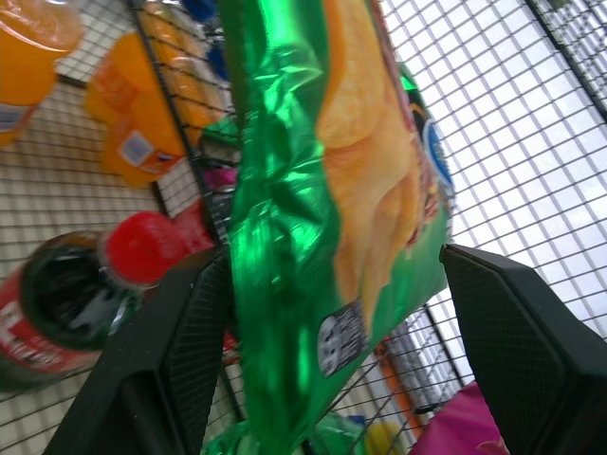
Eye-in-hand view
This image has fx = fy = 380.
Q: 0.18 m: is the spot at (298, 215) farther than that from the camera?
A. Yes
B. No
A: B
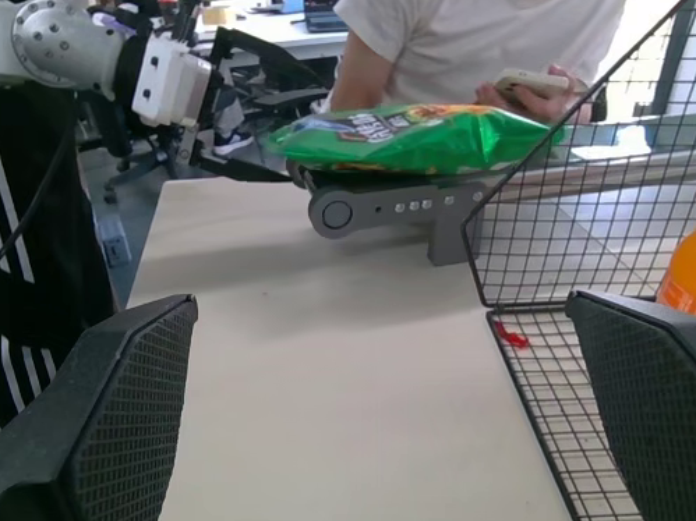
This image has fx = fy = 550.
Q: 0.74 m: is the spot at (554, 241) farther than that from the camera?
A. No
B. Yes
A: A
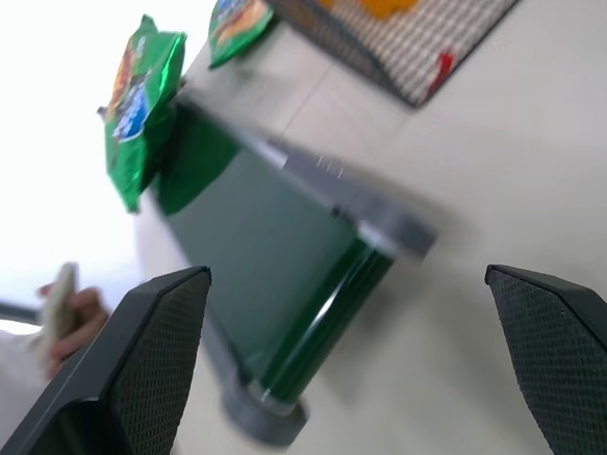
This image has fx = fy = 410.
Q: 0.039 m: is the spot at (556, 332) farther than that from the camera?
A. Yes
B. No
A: A
